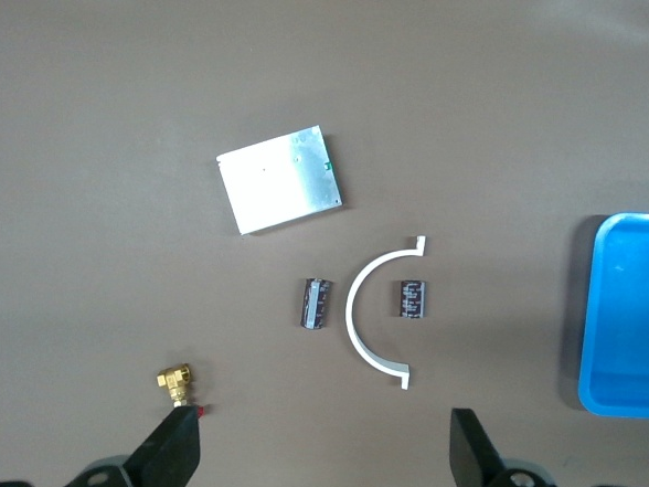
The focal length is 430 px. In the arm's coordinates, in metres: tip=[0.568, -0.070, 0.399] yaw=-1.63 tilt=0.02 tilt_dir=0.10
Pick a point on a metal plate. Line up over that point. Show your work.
Metal plate: at (279, 179)
Going straight down, the gripper lands at: (345, 296)
Gap right in the picture ≈ -0.076 m
Gap up in the picture ≈ 0.150 m
Picture right, in the arm's axes = (cos(yaw), sin(yaw)) = (cos(-1.63), sin(-1.63)) = (-0.059, -0.998)
Picture up, in the arm's axes = (-sin(yaw), cos(yaw)) = (0.998, -0.059)
Move = gap right × picture right + gap up × picture up = -0.076 × (-0.059, -0.998) + 0.150 × (0.998, -0.059) = (0.154, 0.067) m
Goal = tip + move = (0.568, -0.070) + (0.154, 0.067) = (0.722, -0.003) m
Length of the move = √(0.154² + 0.067²) = 0.168 m
Lined up already (within 0.02 m)? 0.168 ≥ 0.02, so no
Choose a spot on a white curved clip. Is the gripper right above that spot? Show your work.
White curved clip: at (395, 369)
Going straight down, the gripper lands at: (345, 296)
Gap right in the picture ≈ 0.064 m
Gap up in the picture ≈ -0.093 m
Picture right, in the arm's axes = (cos(yaw), sin(yaw)) = (cos(-1.63), sin(-1.63)) = (-0.059, -0.998)
Picture up, in the arm's axes = (-sin(yaw), cos(yaw)) = (0.998, -0.059)
Move = gap right × picture right + gap up × picture up = 0.064 × (-0.059, -0.998) + (-0.093) × (0.998, -0.059) = (-0.097, -0.058) m
Goal = tip + move = (0.568, -0.070) + (-0.097, -0.058) = (0.471, -0.128) m
Length of the move = √((-0.097)² + (-0.058)²) = 0.113 m
Lined up (within 0.02 m)? 0.113 ≥ 0.02, so no
